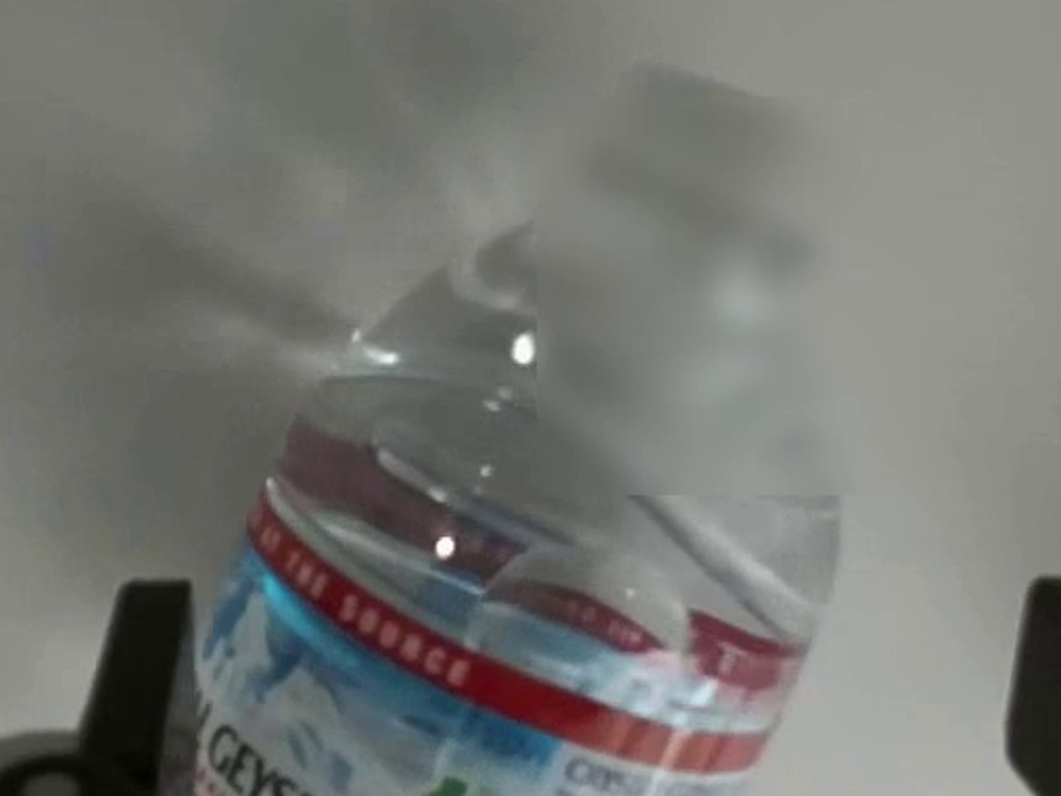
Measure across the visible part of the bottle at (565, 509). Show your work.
Physical size ≈ 6.5 cm
Edge pixels: (313, 389), (815, 628)
Size in pixels = √((815 - 313)² + (628 - 389)²) = 556 px
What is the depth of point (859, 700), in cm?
22.6
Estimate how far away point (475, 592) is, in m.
0.157
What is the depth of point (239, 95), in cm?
19.9
